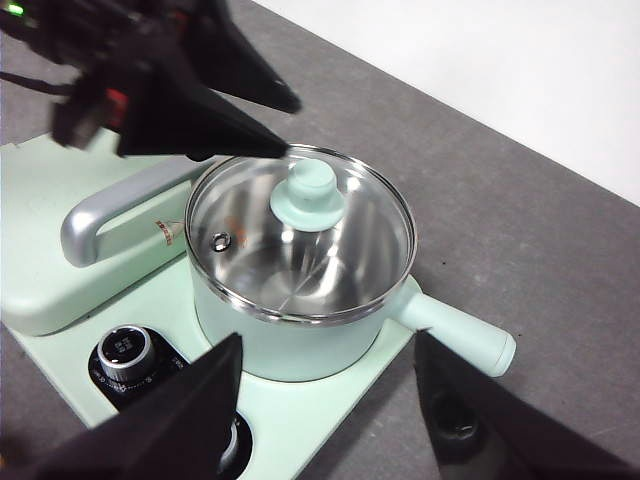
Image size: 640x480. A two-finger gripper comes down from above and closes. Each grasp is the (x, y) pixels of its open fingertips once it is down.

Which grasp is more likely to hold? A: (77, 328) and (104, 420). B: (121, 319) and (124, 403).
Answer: B

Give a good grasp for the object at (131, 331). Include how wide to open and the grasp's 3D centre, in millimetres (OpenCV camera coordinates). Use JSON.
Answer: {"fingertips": [[117, 315], [143, 405]], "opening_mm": 73, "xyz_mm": [-136, 82, 311]}

